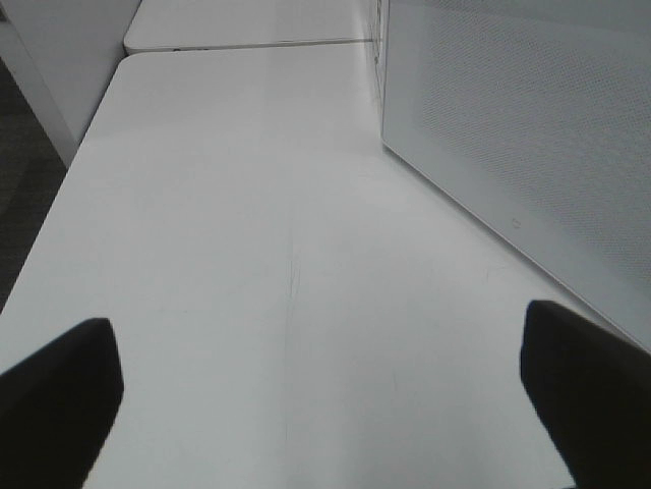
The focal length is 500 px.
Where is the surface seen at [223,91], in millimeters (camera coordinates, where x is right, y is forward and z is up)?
(-131, 658, 171)

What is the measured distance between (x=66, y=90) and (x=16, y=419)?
585mm

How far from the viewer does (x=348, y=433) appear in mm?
361

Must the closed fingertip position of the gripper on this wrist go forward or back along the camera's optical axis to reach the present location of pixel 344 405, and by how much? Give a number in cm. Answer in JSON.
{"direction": "forward", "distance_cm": 25.3}

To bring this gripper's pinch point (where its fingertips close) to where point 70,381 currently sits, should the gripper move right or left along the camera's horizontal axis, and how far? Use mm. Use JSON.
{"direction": "left", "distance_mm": 50}

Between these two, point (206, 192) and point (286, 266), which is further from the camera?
point (206, 192)

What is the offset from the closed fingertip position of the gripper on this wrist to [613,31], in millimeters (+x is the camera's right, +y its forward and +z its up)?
(166, 169, 141)

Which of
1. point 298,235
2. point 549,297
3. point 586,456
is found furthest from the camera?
point 298,235

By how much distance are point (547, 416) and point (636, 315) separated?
1.067ft

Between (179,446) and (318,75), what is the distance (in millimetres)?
479

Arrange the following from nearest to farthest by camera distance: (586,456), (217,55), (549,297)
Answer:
(586,456), (549,297), (217,55)

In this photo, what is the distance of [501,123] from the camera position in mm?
394

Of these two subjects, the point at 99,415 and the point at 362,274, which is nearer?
the point at 99,415

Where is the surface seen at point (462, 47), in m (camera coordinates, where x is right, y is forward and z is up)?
(0.107, 0.391, 0.135)

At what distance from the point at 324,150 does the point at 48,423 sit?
49.3cm

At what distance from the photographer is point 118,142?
1.960 feet

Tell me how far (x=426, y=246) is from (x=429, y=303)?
0.204 feet

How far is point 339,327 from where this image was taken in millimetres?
418

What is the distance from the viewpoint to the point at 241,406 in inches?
14.88

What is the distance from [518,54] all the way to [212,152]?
348mm

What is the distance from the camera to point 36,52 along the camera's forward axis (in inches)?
20.68

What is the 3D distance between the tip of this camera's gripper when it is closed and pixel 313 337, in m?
0.299

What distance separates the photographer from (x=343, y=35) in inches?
28.97

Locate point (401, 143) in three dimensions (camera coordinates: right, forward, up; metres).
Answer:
(0.081, 0.525, 0.083)

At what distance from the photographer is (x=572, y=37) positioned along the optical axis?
12.28 inches

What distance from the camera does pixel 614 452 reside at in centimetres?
8.9
